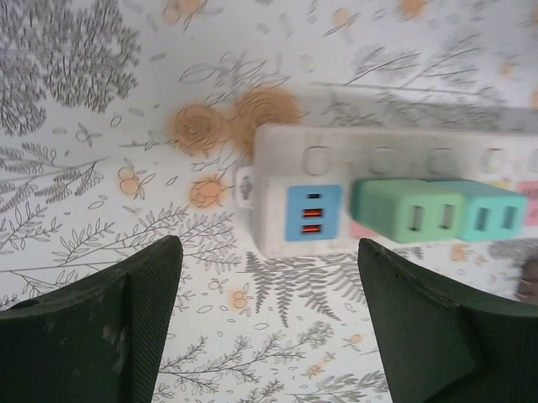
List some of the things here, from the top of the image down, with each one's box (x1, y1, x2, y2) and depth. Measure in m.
1. white plastic box: [236, 124, 538, 258], 0.181 m
2. green block: [351, 179, 465, 243], 0.155 m
3. teal block: [438, 181, 528, 242], 0.170 m

